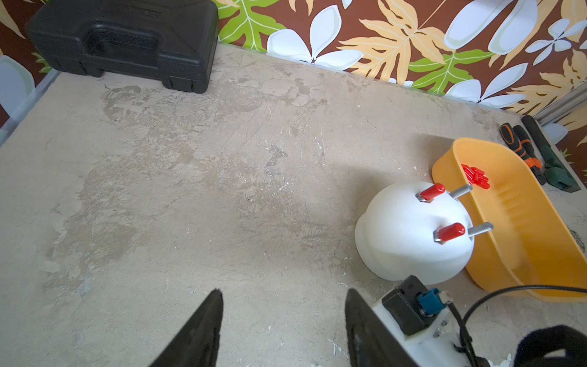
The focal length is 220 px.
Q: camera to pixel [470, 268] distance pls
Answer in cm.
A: 33.6 cm
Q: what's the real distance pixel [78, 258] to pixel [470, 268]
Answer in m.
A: 0.513 m
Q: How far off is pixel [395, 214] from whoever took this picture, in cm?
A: 24.6 cm
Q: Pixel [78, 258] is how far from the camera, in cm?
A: 23.0 cm
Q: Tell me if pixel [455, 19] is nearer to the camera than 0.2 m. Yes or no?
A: no
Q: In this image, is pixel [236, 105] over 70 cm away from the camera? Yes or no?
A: no
